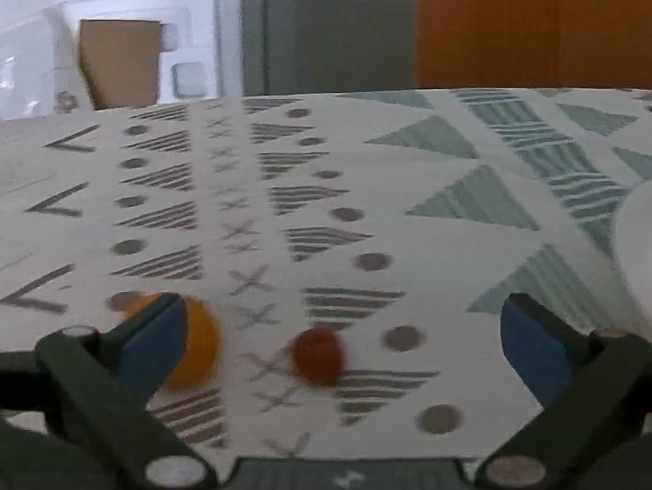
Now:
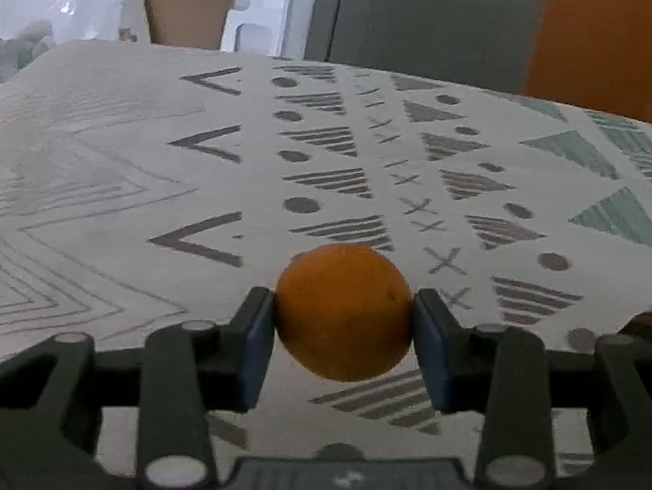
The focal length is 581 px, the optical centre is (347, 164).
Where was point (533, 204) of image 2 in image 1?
[366, 204]
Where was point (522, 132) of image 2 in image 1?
[372, 130]
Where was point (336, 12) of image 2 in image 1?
[264, 34]
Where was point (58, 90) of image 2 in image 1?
out of view
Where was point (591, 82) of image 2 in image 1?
[488, 56]
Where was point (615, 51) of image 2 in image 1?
[510, 20]
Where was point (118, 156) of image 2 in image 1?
out of view
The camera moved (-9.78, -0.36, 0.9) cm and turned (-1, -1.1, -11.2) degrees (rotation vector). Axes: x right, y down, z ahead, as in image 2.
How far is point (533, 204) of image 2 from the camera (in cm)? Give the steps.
In image 1: (366, 204)
Lens distortion: too large to triangulate
Depth ≈ 33.6 cm
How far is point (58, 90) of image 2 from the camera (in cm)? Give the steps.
In image 1: out of view, so can't triangulate
Depth ≈ 34.6 cm
